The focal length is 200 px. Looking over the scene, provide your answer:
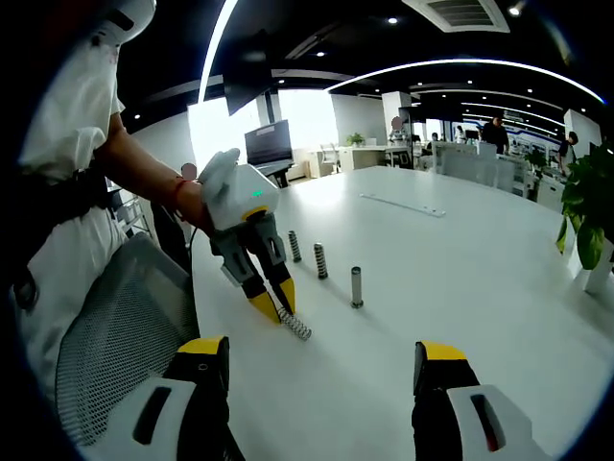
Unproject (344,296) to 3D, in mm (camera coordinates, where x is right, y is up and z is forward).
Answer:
(40, -71, 281)

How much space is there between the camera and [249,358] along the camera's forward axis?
0.674 ft

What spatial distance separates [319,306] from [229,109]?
4.446 ft

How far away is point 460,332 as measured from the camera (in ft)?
0.61

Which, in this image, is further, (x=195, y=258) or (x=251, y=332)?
(x=195, y=258)

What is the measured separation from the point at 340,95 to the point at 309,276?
6.00 m

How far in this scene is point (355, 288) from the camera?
247mm

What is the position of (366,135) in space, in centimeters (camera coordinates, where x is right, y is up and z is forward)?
(148.7, 331.9, 535.7)

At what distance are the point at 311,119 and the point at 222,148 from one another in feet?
7.68

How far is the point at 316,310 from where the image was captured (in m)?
0.27

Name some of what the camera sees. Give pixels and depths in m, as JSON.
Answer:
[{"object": "bare upright metal pin", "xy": [355, 286], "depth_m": 0.245}]

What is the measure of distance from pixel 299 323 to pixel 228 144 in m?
4.50

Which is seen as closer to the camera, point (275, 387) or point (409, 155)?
point (275, 387)

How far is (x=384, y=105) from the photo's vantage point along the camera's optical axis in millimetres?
4964

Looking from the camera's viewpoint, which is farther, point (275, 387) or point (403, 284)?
point (403, 284)

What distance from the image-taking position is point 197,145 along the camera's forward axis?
332.2cm

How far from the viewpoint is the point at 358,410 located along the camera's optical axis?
140 millimetres

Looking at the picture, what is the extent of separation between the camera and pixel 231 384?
0.568ft
